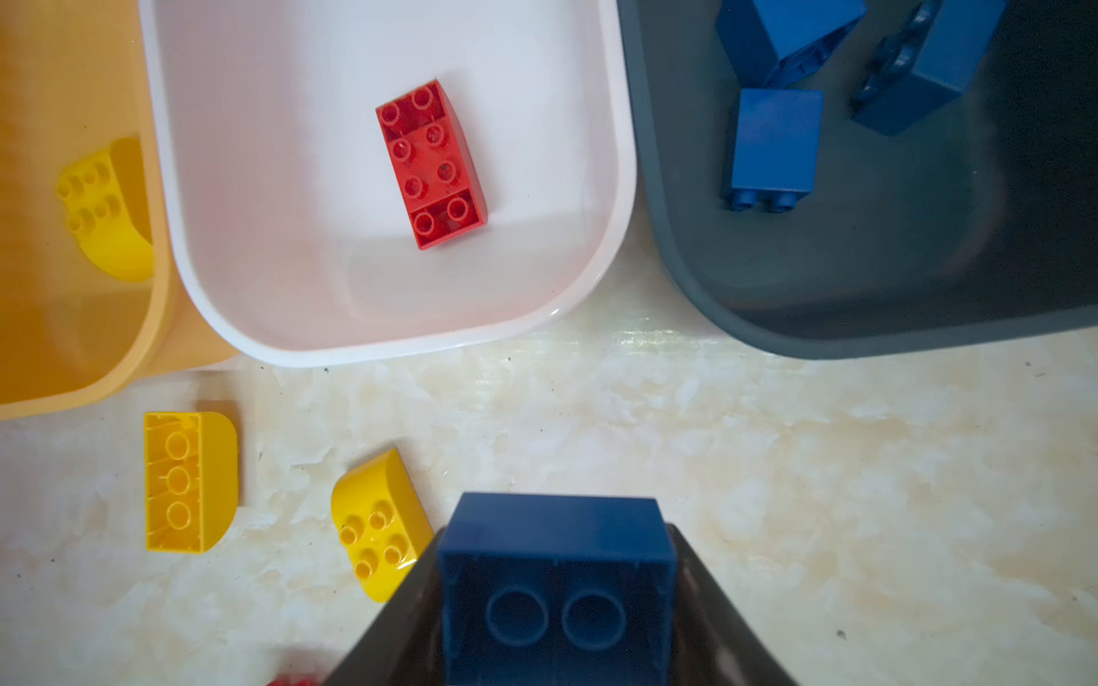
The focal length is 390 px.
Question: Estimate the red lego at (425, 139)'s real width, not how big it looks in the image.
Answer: roughly 0.035 m

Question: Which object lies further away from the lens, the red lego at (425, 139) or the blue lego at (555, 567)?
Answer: the red lego

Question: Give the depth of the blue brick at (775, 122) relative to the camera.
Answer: roughly 0.156 m

